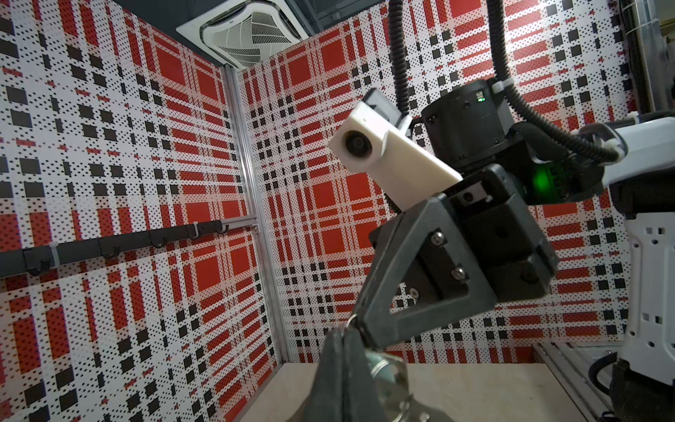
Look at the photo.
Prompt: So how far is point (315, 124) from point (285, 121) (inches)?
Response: 4.2 inches

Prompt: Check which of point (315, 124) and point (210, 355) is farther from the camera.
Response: Point (315, 124)

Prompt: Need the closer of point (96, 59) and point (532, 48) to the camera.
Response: Point (96, 59)

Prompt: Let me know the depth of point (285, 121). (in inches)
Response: 30.4 inches

